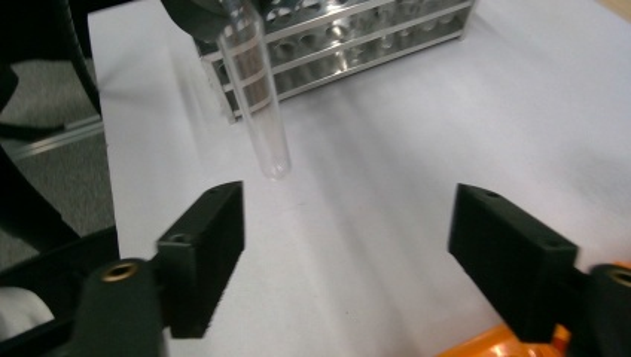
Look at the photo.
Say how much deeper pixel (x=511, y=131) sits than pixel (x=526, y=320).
0.193 m
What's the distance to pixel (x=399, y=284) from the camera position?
0.208 m
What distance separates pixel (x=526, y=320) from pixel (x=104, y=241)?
0.469 m
